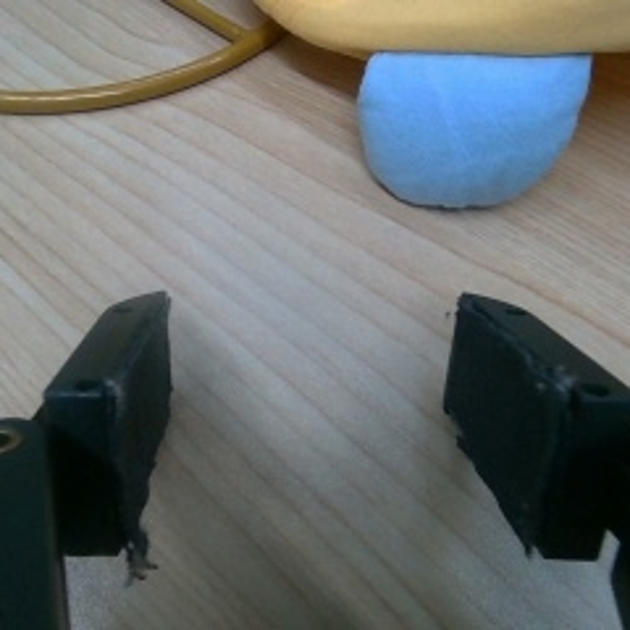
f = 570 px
Question: Would you say the pale blue ear is wider than 64 millimeters? Reply YES or NO.
Answer: NO

Question: How long do you think the pale blue ear is? Report lengths in mm.
Answer: Looks like 44 millimeters.

Question: Depth estimate for the yellow cloth, please. Report lengths in mm.
Answer: 111 millimeters or so.

Question: Now find how far the yellow cloth @ <507, 27> is from the pale blue ear @ <468, 116>. Report lengths in mm.
Answer: Best guess: 18 millimeters.

